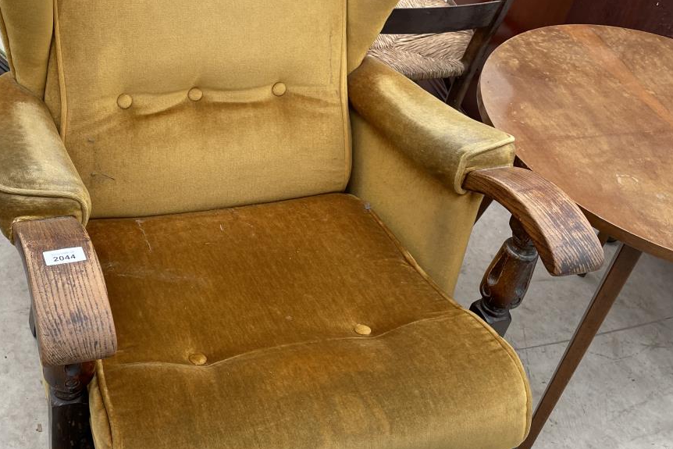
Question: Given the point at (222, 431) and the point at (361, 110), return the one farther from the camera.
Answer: the point at (361, 110)

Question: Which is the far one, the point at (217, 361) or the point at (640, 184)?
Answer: the point at (640, 184)

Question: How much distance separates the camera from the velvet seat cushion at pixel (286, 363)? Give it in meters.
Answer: about 1.33 meters

